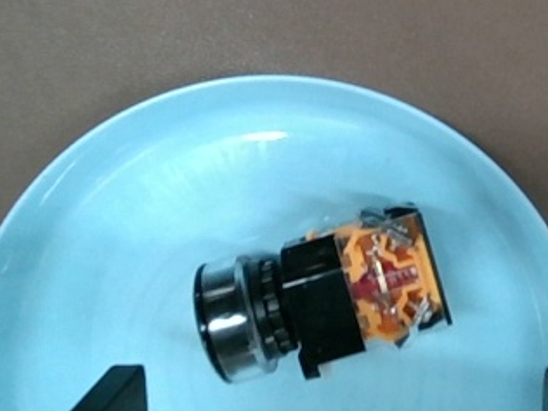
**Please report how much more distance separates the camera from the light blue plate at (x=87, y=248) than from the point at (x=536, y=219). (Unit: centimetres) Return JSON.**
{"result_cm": 3.0}

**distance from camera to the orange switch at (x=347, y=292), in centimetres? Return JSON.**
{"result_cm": 18.0}

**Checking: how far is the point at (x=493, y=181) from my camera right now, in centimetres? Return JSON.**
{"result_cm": 18.6}

